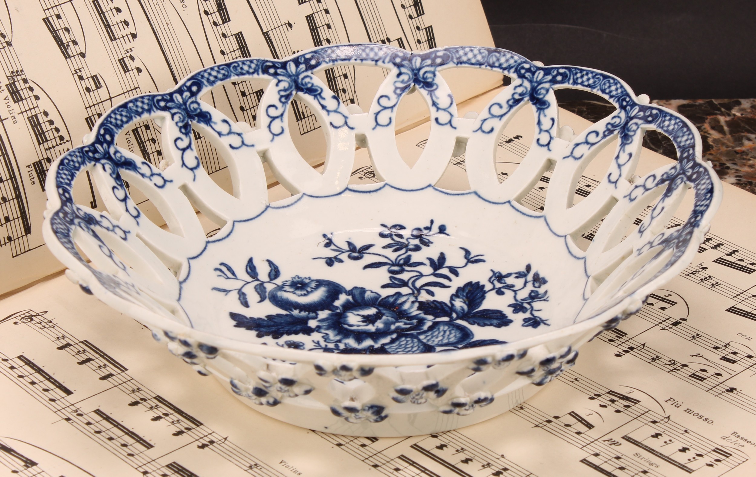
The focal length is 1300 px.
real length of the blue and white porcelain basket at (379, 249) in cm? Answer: 19.5 centimeters.
